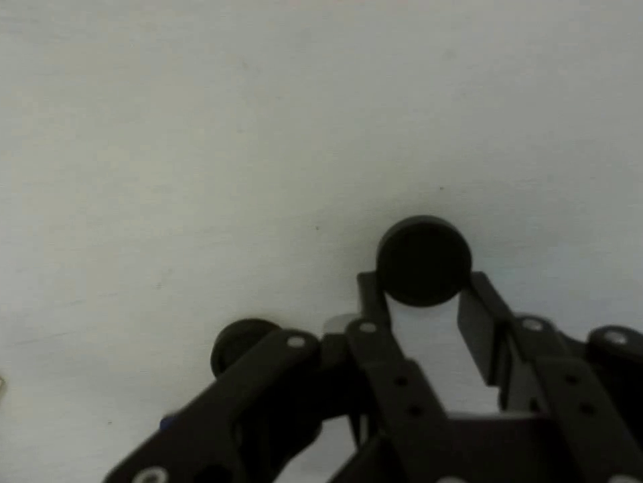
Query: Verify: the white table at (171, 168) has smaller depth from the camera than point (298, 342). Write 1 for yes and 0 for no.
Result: 0
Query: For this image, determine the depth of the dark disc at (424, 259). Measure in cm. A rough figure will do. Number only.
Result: 17
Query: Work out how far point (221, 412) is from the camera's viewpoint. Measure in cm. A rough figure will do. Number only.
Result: 10
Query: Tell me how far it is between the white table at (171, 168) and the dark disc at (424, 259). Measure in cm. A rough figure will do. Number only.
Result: 9
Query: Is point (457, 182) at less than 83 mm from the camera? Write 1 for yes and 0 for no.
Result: 0
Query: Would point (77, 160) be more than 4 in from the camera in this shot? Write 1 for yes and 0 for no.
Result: 1
